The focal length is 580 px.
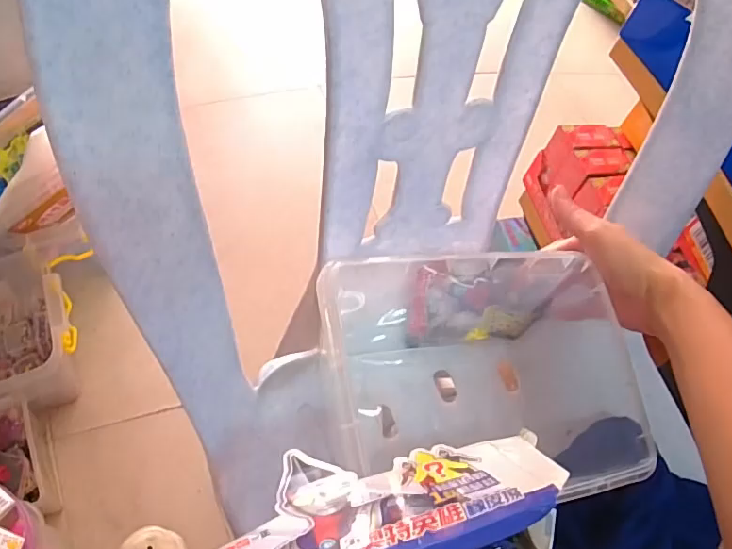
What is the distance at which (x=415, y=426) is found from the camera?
0.432m

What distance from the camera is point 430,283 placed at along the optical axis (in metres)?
0.446

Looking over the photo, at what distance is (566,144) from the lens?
2.020 feet

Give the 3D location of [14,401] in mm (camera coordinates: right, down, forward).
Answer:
(-466, 155, 654)

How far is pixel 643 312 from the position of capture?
35.6 cm

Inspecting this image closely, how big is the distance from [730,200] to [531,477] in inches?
12.42

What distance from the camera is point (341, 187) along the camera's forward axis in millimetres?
362

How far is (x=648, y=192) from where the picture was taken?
417mm

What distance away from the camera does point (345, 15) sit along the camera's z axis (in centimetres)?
27.0

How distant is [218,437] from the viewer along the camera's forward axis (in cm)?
34.8

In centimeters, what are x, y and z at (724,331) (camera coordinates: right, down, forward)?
(20.7, 2.6, 28.9)

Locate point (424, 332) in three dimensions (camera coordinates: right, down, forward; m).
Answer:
(0.046, 0.045, 0.453)

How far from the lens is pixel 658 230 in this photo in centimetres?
43.0
